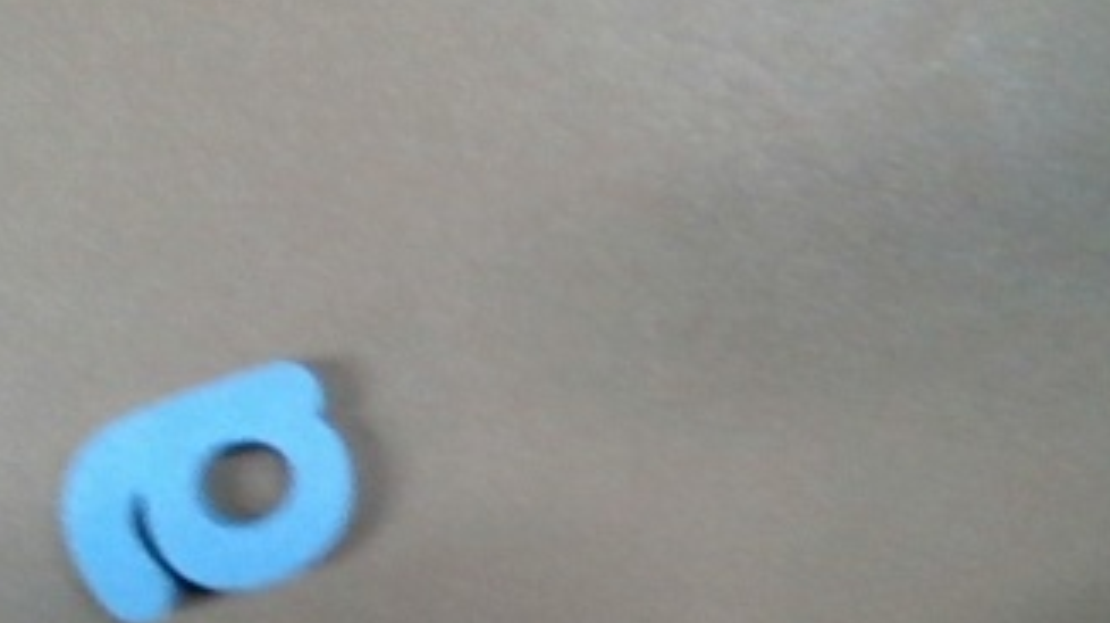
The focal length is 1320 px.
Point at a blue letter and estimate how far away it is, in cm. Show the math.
Position in the image: (141, 529)
Edge pixels: (70, 548), (341, 446)
Size in the image = √((341 - 70)² + (548 - 446)²) = 290 px
Real size ≈ 3.3 cm
Depth = focal length · real size / size in the image = 1320 · 3.3 / 290 = 15.0 cm
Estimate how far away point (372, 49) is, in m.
0.156
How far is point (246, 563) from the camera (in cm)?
15.0
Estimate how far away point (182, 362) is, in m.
0.157
